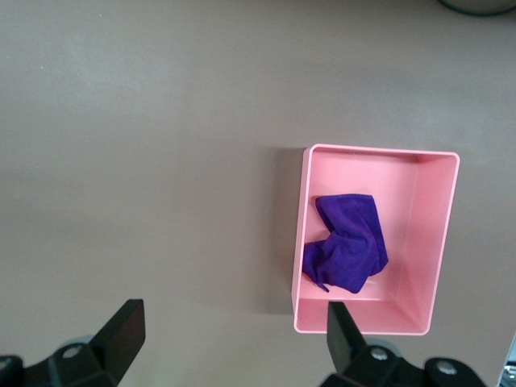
How far would the fingers have to move in a straight line to touch the cloth at (341, 261)? I need it in m. Just the number.
Answer:
0.436
